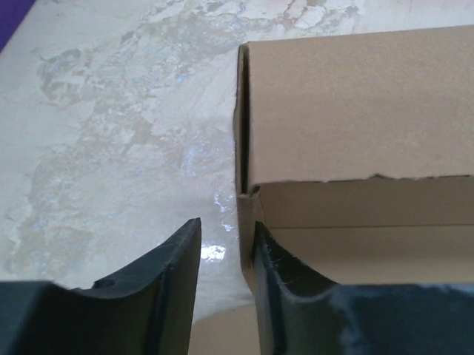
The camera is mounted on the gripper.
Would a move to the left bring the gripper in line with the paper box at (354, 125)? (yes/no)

no

